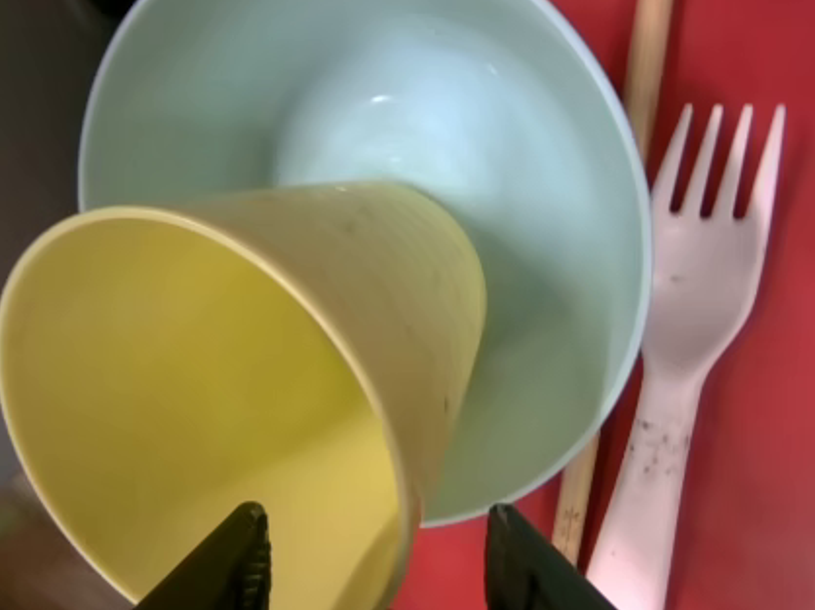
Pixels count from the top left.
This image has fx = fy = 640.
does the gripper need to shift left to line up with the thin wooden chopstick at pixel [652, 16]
no

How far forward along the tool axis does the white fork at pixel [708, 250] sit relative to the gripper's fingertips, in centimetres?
approx. 5.4cm

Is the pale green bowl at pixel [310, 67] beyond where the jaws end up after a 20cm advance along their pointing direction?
no

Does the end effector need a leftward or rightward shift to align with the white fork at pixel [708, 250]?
right

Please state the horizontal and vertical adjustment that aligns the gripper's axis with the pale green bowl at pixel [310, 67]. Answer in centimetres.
1.6cm left and 5.9cm up

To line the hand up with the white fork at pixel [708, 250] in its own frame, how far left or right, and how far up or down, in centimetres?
7.0cm right and 2.5cm up

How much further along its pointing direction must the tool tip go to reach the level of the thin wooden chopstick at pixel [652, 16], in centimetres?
approx. 6.6cm

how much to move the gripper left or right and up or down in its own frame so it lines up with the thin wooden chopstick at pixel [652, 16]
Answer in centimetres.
5.5cm right and 7.1cm up

